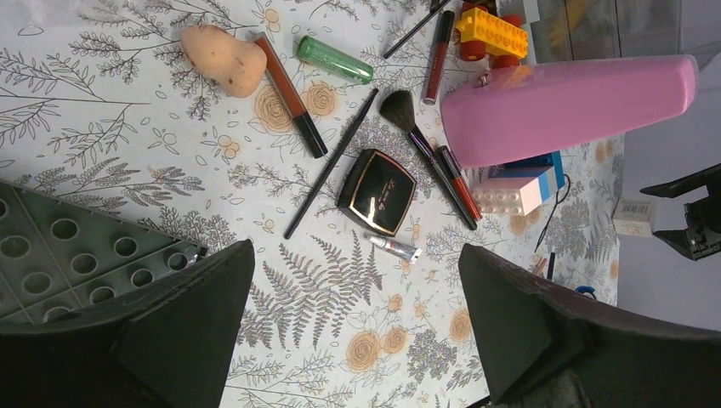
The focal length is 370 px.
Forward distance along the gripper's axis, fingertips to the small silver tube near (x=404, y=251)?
~12.1 centimetres
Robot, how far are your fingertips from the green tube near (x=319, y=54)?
~20.4 centimetres
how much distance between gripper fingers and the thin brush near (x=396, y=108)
~23.0 centimetres
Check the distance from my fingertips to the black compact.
~18.8 centimetres
